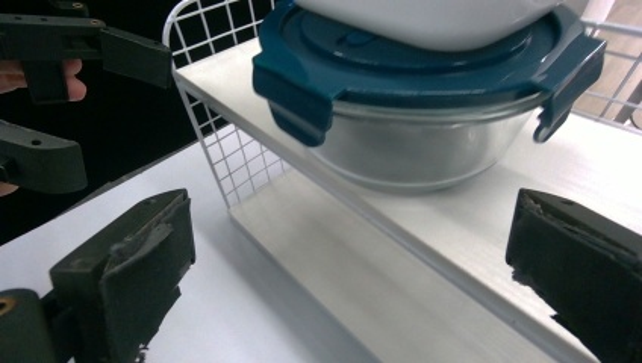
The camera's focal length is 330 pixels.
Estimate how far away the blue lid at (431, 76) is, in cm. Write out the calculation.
Physical span ≈ 13.7 cm
Edge pixels: (253, 73), (595, 79)
Span in the image = sqrt((595 - 253)^2 + (79 - 73)^2) = 342 px
Depth = focal length * physical span / span in the image = 330 * 13.7 / 342 = 13.2 cm
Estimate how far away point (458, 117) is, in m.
0.117
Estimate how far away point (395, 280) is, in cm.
33.5
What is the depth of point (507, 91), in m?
0.113
